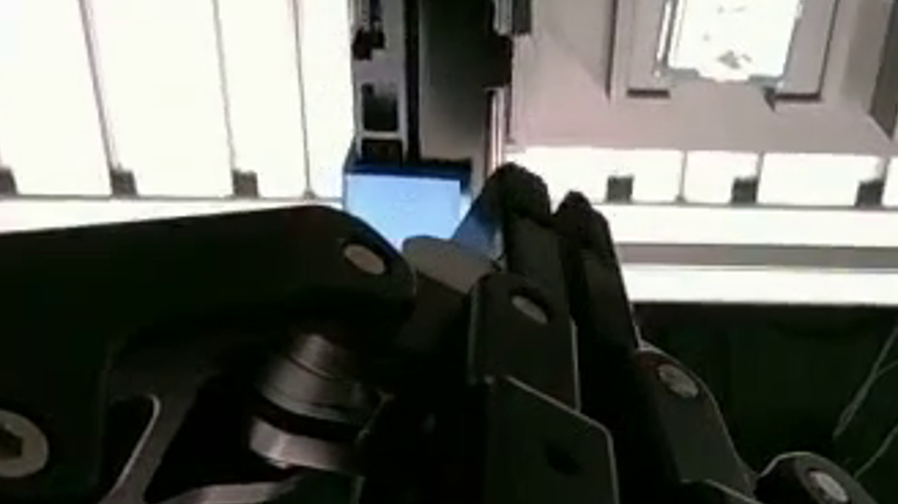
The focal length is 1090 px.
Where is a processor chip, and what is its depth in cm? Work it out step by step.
Location: (729, 17)
Endpoints: (667, 8), (795, 21)
Size in the image = √((795 - 667)² + (21 - 8)²) = 129 px
True size ≈ 3.5 cm
Depth = focal length × true size / size in the image = 1090 × 3.5 / 129 = 29.6 cm
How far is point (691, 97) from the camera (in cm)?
31.4
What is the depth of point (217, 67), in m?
0.326
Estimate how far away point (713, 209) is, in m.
0.346
